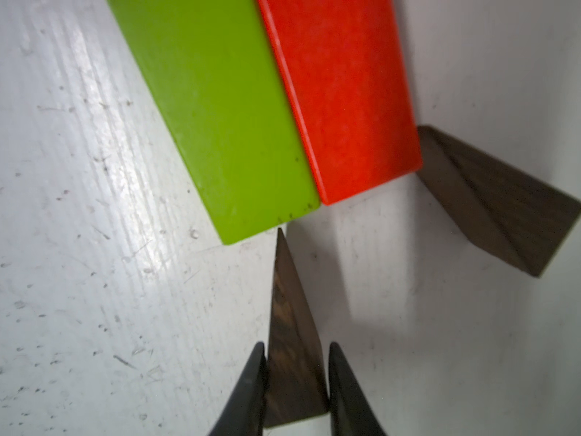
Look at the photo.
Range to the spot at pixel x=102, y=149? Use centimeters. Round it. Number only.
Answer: 9
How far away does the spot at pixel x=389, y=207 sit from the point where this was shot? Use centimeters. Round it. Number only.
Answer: 10
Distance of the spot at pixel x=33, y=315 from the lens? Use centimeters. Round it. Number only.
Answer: 10
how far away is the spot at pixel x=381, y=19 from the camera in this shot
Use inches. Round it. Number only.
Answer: 2
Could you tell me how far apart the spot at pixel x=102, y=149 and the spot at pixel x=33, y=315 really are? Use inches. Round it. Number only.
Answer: 3
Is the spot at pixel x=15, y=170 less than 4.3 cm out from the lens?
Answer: no
